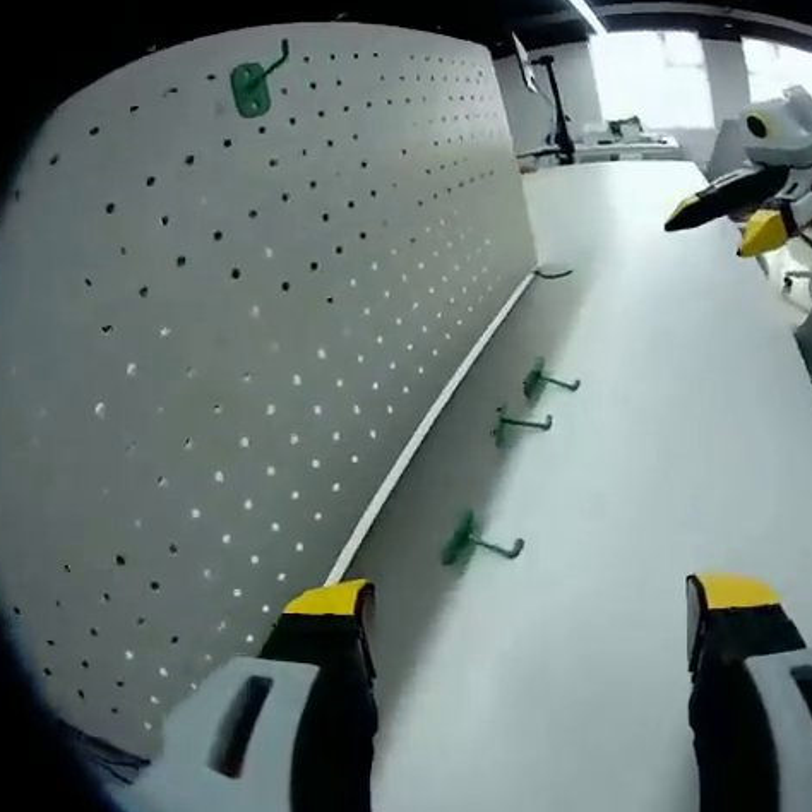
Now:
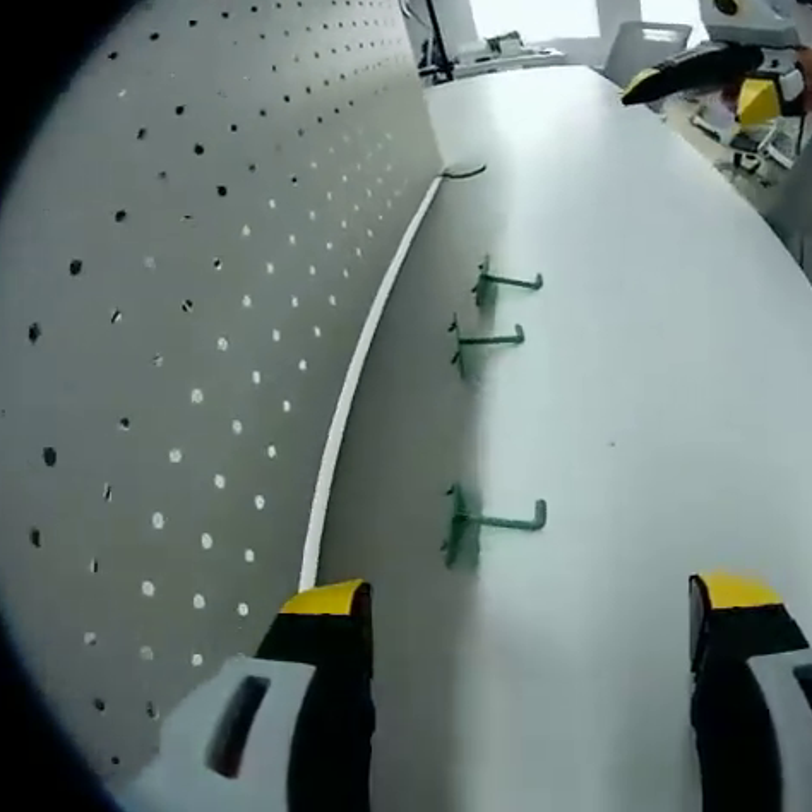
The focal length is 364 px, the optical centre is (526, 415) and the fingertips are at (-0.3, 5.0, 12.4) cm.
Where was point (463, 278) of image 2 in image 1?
[520, 374]
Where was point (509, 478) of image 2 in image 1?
[506, 520]
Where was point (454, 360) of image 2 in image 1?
[494, 433]
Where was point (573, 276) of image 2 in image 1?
[611, 379]
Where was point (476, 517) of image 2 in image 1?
[475, 538]
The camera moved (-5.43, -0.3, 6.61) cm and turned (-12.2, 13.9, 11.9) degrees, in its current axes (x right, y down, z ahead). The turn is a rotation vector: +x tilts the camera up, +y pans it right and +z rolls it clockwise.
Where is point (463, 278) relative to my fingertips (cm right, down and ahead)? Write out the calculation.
Match in image 1: (520, 374)
Lens distortion: too large to triangulate
Estimated depth ≈ 26.1 cm
Right of the camera ≈ -4.8 cm
Down from the camera ≈ -10.4 cm
From the fingertips = (right, down, depth) − fingertips = (-4.8, -10.4, 26.1) − (-0.3, 5.0, 12.4) = (-4.5, -15.4, 13.7) cm
Is that point where the fingertips would close? no
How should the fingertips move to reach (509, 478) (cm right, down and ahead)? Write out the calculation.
Match in image 1: (506, 520)
Lens distortion: small
Corrected for the turn = (506, 520) rotated by (12.2, -13.9, -11.9) degrees = (432, 453)
Shift in x = 432 − 509 = -77 px
Pixels from centre = 432 − 526 = -94 px
Depth = (focal length × move right − pixels from centre × move ahead) ÷ shift = (364 × (-5.43) − (-94) × 6.61) ÷ (-77) = (-1976.52 − (-621.34)) ÷ (-77) = -1355.18 ÷ (-77) = 17.6 cm
Right of the camera = (x − centre x) × depth ÷ focal length = (509 − 526) × 17.6 ÷ 364 = -0.8 cm
Down from the camera = (y − centre y) × depth ÷ focal length = (478 − 415) × 17.6 ÷ 364 = 3.0 cm
From the fingertips = (right, down, depth) − fingertips = (-0.8, 3.0, 17.6) − (-0.3, 5.0, 12.4) = (-0.5, -2.0, 5.2) cm
Is that point where the fingertips would close? no
